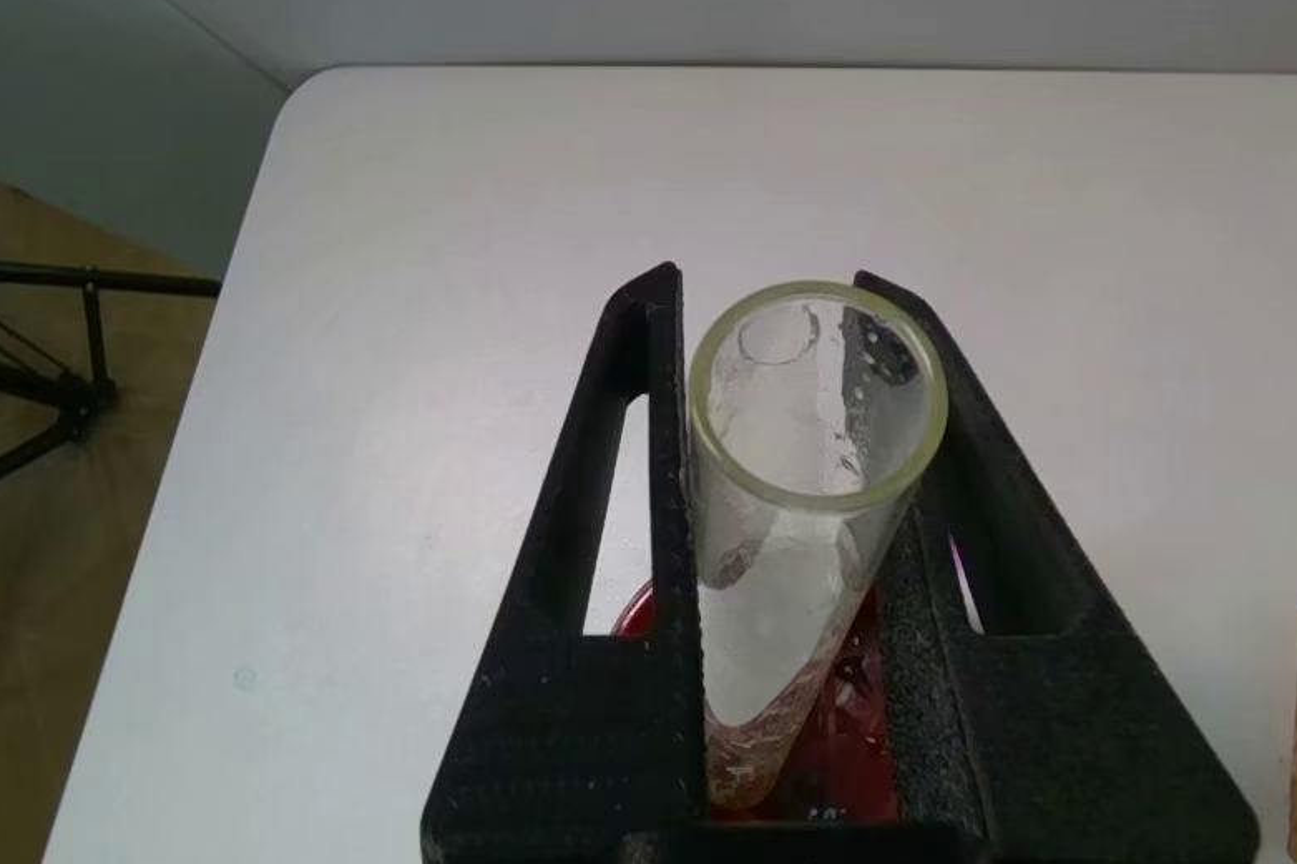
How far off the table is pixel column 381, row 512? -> 0.0 centimetres.
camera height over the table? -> 32.9 centimetres.
